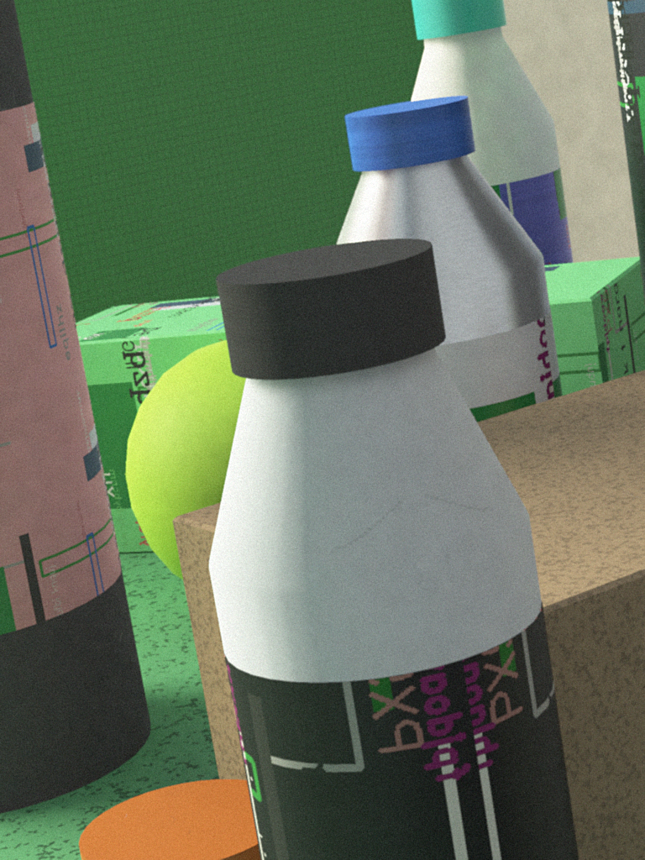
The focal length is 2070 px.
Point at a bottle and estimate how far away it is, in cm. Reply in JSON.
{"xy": [377, 579], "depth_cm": 27.0}
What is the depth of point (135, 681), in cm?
48.3
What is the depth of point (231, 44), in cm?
348.2
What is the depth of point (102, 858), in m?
0.37
